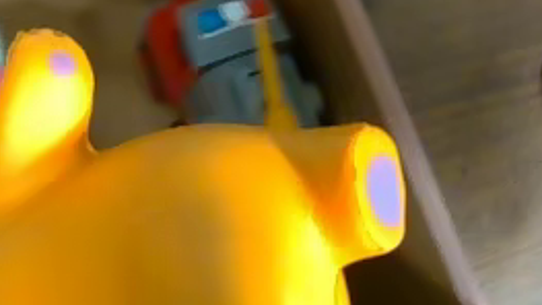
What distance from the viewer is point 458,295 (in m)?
0.23

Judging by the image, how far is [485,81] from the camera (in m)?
0.37

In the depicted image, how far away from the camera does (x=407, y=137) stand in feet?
0.78

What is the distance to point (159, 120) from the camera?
1.051ft

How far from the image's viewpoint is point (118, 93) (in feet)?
1.05

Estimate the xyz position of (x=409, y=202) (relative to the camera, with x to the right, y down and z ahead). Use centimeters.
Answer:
(4.7, 1.8, 24.0)

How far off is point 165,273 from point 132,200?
0.01 meters

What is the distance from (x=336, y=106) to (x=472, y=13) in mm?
144

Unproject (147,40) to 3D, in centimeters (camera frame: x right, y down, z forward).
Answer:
(-5.8, -5.2, 30.8)

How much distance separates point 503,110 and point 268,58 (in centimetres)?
16.5

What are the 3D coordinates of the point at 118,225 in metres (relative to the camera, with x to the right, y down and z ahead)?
(-0.021, 0.010, 0.091)

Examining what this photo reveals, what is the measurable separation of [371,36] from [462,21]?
150mm

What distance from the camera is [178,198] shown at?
9.0 cm

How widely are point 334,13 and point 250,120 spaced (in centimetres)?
5.0

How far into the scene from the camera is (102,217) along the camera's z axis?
93 mm

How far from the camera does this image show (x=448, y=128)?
0.36 metres

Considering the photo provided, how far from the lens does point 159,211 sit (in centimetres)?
9.0
